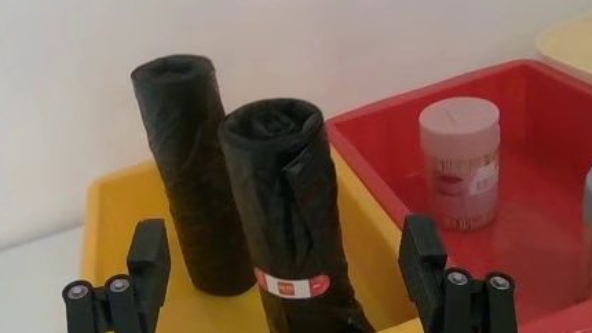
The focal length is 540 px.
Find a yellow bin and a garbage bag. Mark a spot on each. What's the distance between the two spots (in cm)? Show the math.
Yellow bin: pixel (121, 202), depth ≈ 40.9 cm
Garbage bag: pixel (296, 208), depth ≈ 20.4 cm
Difference across the image ≈ 12.3 cm
Depth difference = 40.9 - 20.4 = 20.5 cm
Total distance = √(difference across the image² + depth difference²) = √(12.3² + 20.5²) = 23.9 cm
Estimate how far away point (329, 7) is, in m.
0.474
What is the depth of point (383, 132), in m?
0.420
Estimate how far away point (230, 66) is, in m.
0.482
